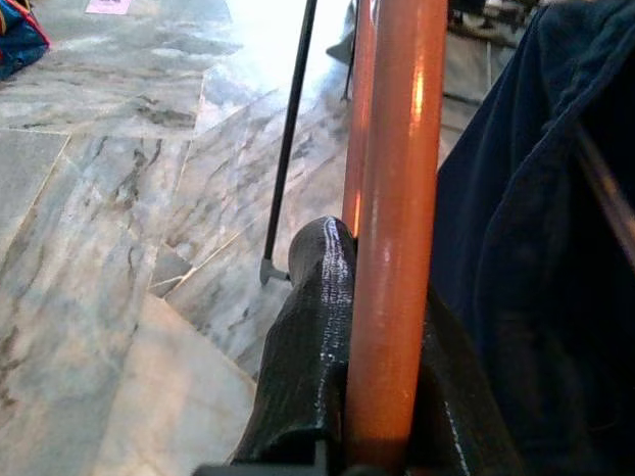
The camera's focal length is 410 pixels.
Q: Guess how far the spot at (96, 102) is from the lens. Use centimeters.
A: 112.9 cm
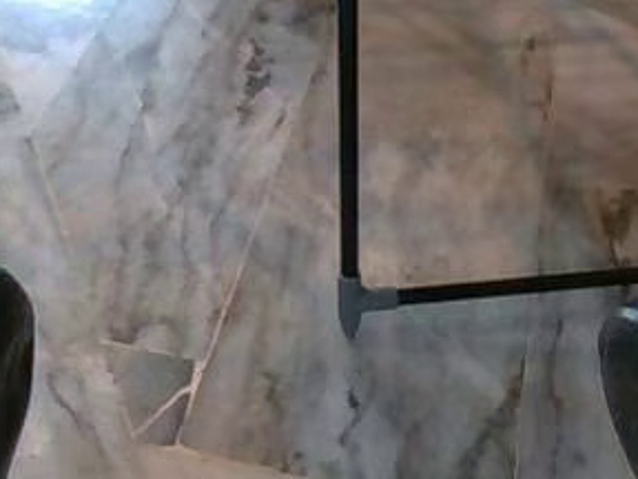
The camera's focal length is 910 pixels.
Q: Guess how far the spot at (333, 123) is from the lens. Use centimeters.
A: 108.9 cm
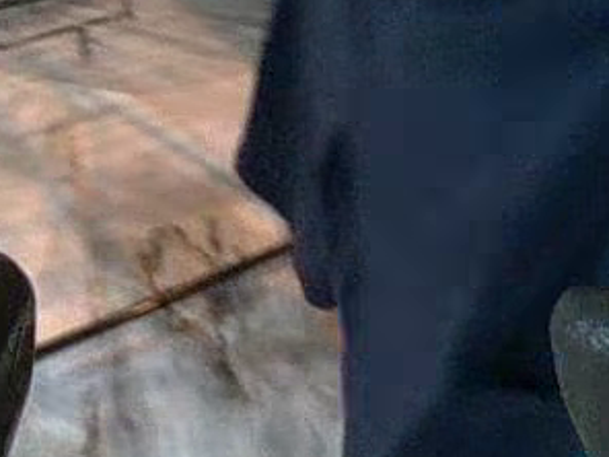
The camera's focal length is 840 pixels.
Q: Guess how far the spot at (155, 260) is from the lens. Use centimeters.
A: 104.1 cm
